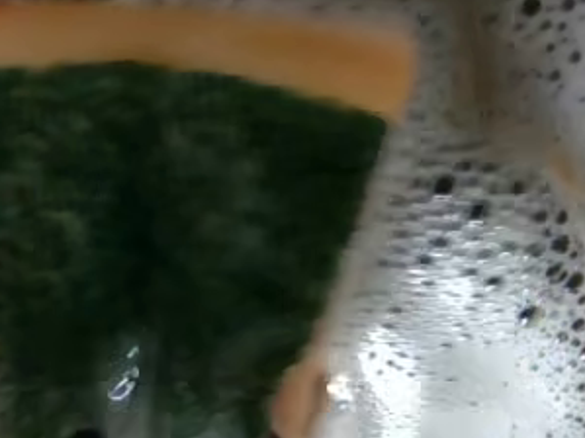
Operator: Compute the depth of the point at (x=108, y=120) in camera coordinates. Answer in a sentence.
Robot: Relative to the camera, the point at (x=108, y=120) sits at a depth of 80 mm.
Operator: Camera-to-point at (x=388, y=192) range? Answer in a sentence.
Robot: The z-distance from the camera to the point at (x=388, y=192) is 92 mm.
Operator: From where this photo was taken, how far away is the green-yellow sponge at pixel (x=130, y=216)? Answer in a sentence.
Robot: The distance from the camera to the green-yellow sponge at pixel (x=130, y=216) is 84 mm.
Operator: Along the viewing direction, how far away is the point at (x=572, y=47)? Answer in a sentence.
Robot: The distance from the camera to the point at (x=572, y=47) is 88 mm.
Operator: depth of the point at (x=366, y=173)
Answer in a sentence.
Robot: The distance from the camera to the point at (x=366, y=173) is 89 mm.
